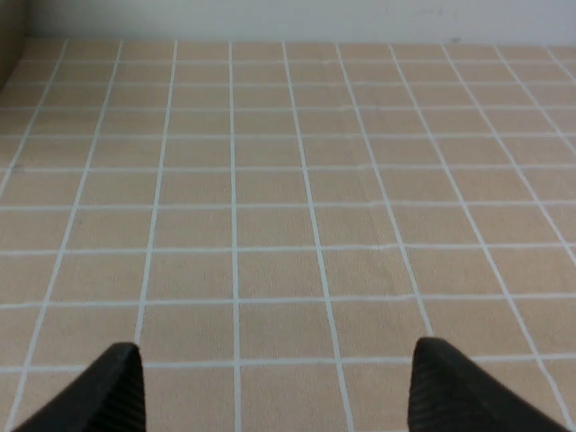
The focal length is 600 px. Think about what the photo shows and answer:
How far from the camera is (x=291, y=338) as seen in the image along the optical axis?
0.979ft

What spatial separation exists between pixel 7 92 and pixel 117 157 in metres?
0.129

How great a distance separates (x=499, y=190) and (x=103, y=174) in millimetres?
258

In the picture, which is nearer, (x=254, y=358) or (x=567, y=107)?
(x=254, y=358)

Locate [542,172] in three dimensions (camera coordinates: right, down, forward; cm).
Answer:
(17.3, -2.9, 42.2)

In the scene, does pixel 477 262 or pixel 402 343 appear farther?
pixel 477 262

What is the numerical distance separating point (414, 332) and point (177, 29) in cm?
37.5

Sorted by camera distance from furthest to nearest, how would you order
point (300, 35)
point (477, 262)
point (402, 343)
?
point (300, 35) → point (477, 262) → point (402, 343)

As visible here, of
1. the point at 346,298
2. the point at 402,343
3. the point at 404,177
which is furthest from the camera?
the point at 404,177

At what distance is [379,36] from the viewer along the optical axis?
569mm

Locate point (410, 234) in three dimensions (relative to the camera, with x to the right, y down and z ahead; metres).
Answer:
(0.073, 0.011, 0.364)

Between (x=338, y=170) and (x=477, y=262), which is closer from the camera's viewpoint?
(x=477, y=262)

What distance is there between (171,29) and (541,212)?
35.4cm

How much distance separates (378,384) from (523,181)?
202 millimetres

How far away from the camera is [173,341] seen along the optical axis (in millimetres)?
292

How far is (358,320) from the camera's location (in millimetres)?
310

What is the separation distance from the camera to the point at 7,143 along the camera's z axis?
1.348ft

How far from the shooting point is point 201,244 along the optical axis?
0.345m

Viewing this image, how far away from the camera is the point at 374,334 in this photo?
0.304 meters

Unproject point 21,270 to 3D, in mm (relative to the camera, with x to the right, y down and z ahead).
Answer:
(-144, 29, 321)

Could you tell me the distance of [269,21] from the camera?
0.554m

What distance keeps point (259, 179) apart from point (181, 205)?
56mm

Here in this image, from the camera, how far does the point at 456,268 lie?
345 millimetres
